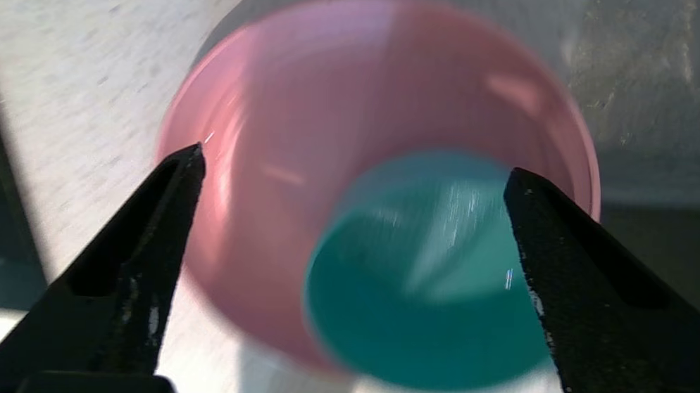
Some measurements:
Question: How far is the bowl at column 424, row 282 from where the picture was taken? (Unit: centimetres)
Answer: 23.3 centimetres

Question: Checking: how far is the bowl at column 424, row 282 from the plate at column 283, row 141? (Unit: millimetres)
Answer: 98 millimetres

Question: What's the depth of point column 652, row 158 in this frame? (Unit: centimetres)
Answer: 21.3 centimetres

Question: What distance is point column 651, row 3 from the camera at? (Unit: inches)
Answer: 7.2 inches

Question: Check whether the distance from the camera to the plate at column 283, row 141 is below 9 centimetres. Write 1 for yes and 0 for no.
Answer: 0

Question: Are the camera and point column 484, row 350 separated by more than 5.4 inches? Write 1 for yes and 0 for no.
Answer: 1

